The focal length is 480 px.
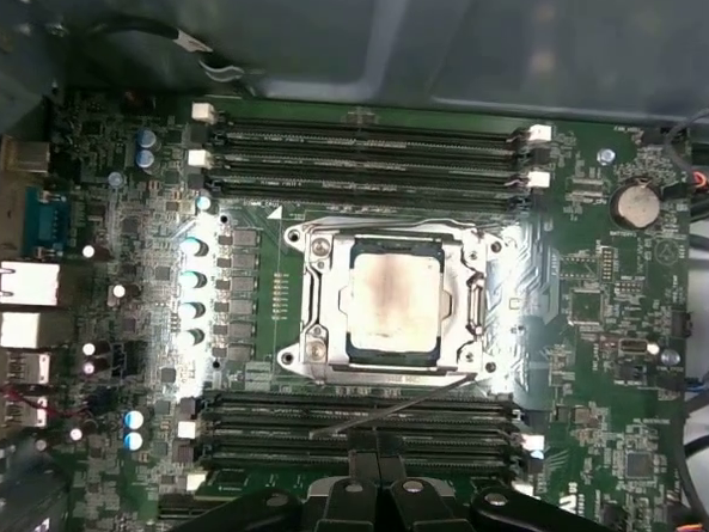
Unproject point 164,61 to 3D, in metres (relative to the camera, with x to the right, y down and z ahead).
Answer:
(-0.078, -0.083, 0.192)

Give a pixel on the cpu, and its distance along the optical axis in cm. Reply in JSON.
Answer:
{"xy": [395, 297], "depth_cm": 21.5}

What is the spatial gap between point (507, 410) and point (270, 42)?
188 millimetres

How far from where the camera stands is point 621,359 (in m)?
0.228

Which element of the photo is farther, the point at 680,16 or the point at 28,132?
the point at 28,132

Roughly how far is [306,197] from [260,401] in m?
0.096

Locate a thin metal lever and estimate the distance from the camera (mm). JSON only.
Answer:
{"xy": [425, 396], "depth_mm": 220}

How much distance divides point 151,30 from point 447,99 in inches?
4.98

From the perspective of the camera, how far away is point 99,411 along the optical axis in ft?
0.661

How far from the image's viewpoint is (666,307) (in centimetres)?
23.1

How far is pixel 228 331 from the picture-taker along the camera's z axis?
0.212 m

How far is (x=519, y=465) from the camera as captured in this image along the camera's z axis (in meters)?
0.209

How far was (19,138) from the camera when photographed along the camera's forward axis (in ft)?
0.641

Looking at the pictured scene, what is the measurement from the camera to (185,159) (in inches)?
8.62

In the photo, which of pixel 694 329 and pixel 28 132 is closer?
pixel 28 132

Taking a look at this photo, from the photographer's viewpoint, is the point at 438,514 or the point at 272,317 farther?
the point at 272,317

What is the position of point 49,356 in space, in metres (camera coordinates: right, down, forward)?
(-0.130, 0.039, 0.197)

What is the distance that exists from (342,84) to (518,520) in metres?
0.181

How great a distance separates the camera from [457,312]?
0.218 metres
